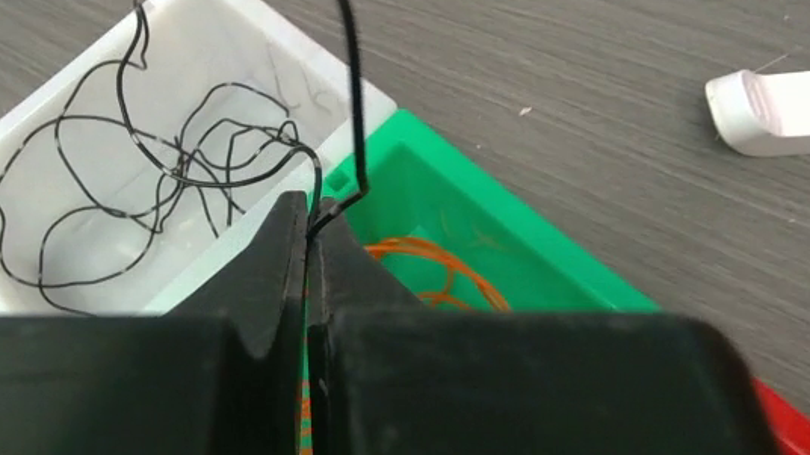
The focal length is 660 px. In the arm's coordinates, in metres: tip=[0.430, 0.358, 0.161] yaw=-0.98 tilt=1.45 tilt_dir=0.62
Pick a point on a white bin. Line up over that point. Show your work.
White bin: pixel (221, 40)
Spot straight below the gripper: (380, 360)
Error right in the picture ~ -0.060 m
Error up in the picture ~ 0.133 m
Picture right, in the arm's axes = (cos(yaw), sin(yaw)) = (cos(-0.98), sin(-0.98)) = (0.557, -0.830)
Picture up, in the arm's axes = (-sin(yaw), cos(yaw)) = (0.830, 0.557)
Move = error right * picture right + error up * picture up = -0.060 * (0.557, -0.830) + 0.133 * (0.830, 0.557) = (0.077, 0.124) m
Goal = tip + move = (0.430, 0.358) + (0.077, 0.124) = (0.507, 0.482) m
Length of the move = sqrt(0.077**2 + 0.124**2) = 0.146 m
Lined up already (within 0.02 m)? 0.146 >= 0.02, so no
